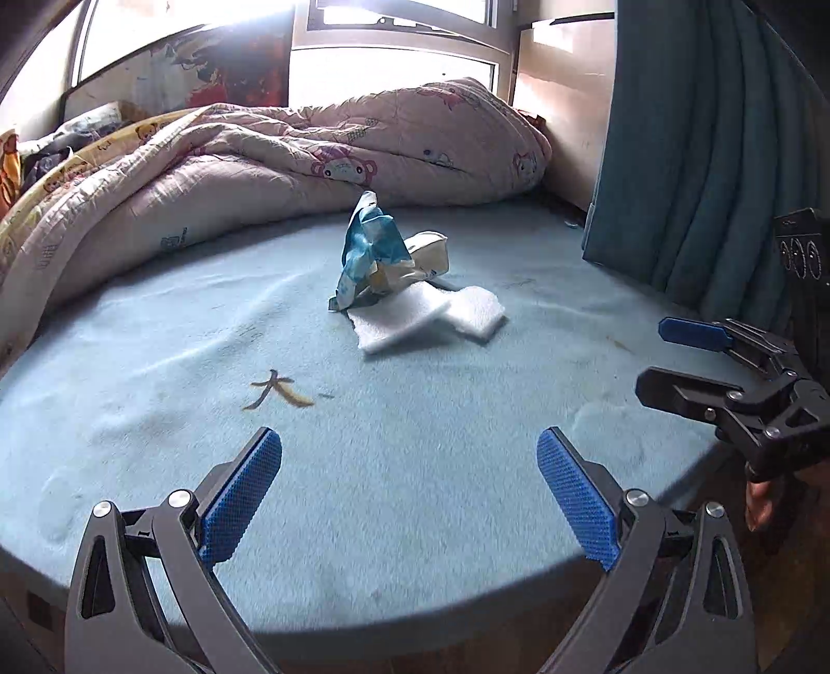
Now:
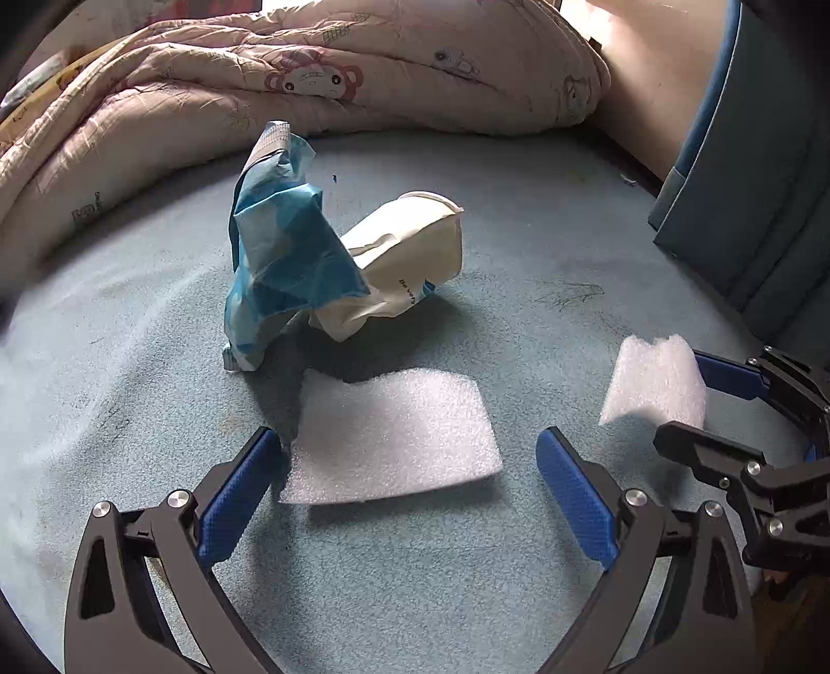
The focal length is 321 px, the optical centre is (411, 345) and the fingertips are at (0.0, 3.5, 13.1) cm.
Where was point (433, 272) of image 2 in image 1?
[435, 268]
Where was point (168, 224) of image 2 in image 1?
[254, 255]
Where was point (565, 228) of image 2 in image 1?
[514, 255]
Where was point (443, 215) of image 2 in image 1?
[438, 239]
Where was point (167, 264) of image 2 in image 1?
[268, 271]
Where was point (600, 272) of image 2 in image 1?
[539, 273]
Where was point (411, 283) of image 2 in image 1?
[425, 269]
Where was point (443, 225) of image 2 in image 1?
[438, 245]
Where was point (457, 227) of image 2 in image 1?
[445, 247]
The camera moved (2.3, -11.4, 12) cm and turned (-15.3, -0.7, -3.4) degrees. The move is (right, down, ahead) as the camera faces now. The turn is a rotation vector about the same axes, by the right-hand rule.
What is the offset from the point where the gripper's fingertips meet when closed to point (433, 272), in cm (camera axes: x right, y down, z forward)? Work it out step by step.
Match in image 1: (435, 268)
Lens distortion: small
Corrected for the turn = (435, 268) rotated by (15.3, 0.7, 3.4) degrees = (450, 170)
Disparity in y = 170 − 272 = -102 px
Pixels from centre = 170 − 345 = -175 px
Depth = (focal length × move down − pixels from centre × move ahead) ÷ disparity = (321 × (-11.4) − (-175) × 12) ÷ (-102) = (-3659.4 − (-2100)) ÷ (-102) = -1559.4 ÷ (-102) = 15.3 cm
Right of the camera = (x − centre x) × depth ÷ focal length = (433 − 411) × 15.3 ÷ 321 = 1.0 cm
Down from the camera = (y − centre y) × depth ÷ focal length = (272 − 345) × 15.3 ÷ 321 = -3.5 cm
From the fingertips = (right, down, depth) − fingertips = (1.0, -3.5, 15.3) − (0.0, 3.5, 13.1) = (1.0, -7.0, 2.2) cm
Between the fingers? no
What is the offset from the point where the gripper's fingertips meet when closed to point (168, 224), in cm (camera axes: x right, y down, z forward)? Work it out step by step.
Match in image 1: (254, 255)
Lens distortion: too large to triangulate
Estimated depth ≈ 19.8 cm
Right of the camera ≈ -20.5 cm
Down from the camera ≈ -10.2 cm
From the fingertips = (right, down, depth) − fingertips = (-20.5, -10.2, 19.8) − (0.0, 3.5, 13.1) = (-20.5, -13.7, 6.7) cm
Between the fingers? no
